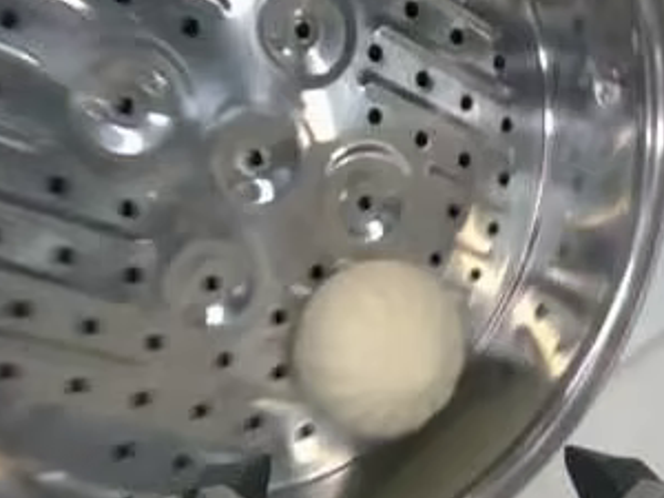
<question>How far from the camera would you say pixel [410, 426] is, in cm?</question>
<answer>Roughly 30.3 cm</answer>
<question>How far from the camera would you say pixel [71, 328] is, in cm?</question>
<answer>Roughly 27.2 cm</answer>
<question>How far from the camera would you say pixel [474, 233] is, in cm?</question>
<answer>Roughly 33.3 cm</answer>
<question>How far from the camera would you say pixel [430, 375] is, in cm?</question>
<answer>Roughly 29.6 cm</answer>
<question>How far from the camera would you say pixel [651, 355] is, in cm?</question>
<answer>Roughly 61.2 cm</answer>
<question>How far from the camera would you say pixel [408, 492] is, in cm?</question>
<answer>Roughly 29.7 cm</answer>
